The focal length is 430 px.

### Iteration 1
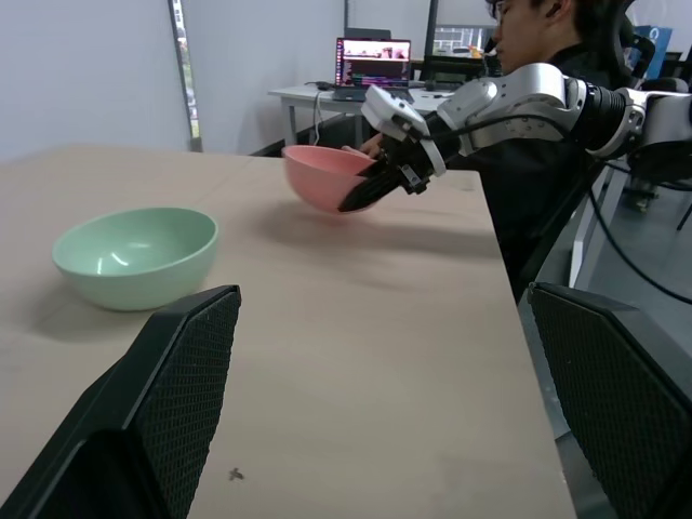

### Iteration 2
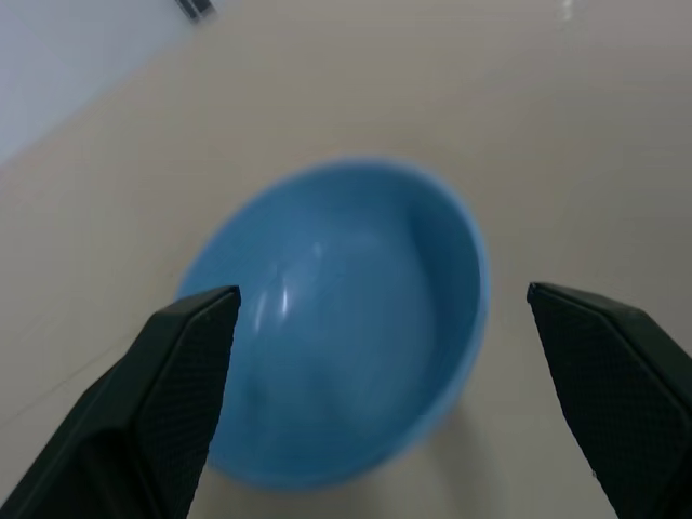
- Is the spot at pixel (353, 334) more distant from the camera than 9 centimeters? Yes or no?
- yes
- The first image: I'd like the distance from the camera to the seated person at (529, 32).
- 81.2 centimeters
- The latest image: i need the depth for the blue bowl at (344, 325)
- 21.0 centimeters
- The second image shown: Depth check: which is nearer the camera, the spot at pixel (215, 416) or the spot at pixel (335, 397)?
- the spot at pixel (215, 416)
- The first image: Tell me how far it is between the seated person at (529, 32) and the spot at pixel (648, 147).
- 54.9 centimeters
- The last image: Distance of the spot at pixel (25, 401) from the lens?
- 30.6 centimeters
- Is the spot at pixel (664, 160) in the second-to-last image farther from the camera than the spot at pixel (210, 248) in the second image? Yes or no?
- yes
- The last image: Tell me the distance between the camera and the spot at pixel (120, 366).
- 6.4 centimeters
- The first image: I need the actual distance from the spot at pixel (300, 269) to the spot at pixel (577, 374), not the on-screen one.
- 34.3 centimeters
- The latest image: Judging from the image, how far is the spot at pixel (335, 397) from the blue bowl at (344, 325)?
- 3.6 centimeters
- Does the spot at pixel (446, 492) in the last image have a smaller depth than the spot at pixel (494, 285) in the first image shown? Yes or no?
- yes
